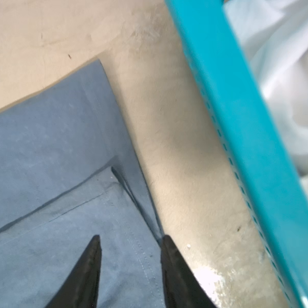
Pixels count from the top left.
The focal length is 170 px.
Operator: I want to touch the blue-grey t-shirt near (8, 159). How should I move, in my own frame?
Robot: left 11.9 cm, up 0.5 cm and forward 8.9 cm
